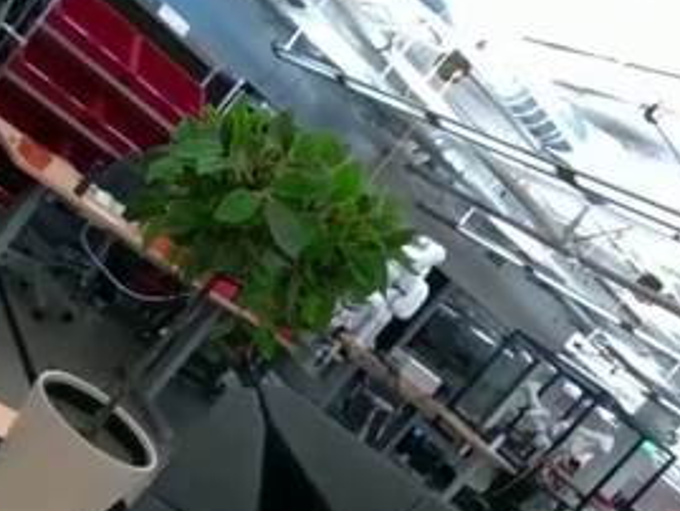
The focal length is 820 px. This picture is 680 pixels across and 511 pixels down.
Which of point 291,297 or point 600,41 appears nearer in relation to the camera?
point 291,297

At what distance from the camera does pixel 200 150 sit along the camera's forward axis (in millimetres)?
544

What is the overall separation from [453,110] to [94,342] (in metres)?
2.92

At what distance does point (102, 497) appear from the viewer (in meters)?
0.63

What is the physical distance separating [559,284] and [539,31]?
1653 mm

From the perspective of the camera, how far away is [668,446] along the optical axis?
5.55 meters

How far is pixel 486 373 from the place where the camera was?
17.313 ft

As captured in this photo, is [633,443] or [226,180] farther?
[633,443]

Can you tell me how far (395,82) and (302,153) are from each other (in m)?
5.21

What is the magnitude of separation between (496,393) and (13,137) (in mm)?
3379

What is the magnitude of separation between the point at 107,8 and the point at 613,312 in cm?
382.6

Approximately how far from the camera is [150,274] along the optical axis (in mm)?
4036

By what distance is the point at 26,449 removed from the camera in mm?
615

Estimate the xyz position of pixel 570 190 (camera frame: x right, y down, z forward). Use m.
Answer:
(1.433, -0.411, 5.702)

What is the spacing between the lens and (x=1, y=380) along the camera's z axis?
3.06m

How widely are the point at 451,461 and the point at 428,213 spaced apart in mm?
1683

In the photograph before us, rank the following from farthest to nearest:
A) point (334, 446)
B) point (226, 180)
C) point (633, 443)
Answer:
1. point (633, 443)
2. point (226, 180)
3. point (334, 446)

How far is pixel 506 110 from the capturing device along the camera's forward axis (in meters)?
5.70

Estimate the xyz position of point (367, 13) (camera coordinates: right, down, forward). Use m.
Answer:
(0.148, -1.539, 5.409)

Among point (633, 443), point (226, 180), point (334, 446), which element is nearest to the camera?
point (334, 446)

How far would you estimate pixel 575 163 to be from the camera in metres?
5.83

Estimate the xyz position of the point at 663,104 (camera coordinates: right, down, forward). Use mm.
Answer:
(1866, -888, 5367)
